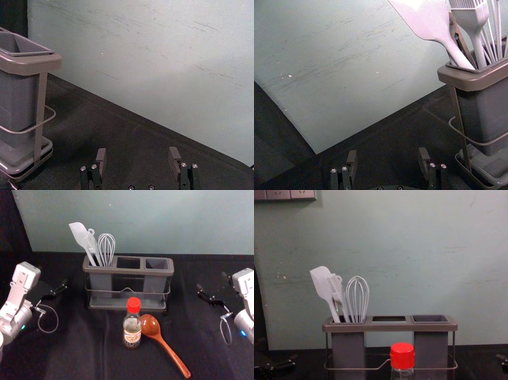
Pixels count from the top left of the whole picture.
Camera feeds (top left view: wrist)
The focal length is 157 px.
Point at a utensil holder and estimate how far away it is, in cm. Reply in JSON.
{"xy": [40, 64], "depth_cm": 14.5}
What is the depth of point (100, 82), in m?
0.790
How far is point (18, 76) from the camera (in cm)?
14.3
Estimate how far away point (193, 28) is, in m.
0.585
